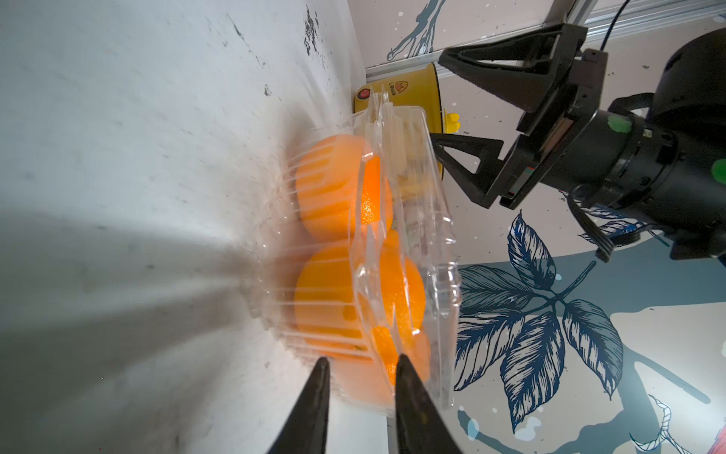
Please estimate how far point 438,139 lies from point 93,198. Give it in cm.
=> 25.3 centimeters.
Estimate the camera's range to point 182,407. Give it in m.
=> 0.081 meters.
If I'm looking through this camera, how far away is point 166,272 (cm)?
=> 7.9 centimeters.
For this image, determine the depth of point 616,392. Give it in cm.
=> 38.1 centimeters.
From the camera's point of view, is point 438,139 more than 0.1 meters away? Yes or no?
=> Yes.
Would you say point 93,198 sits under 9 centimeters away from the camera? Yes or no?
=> Yes.
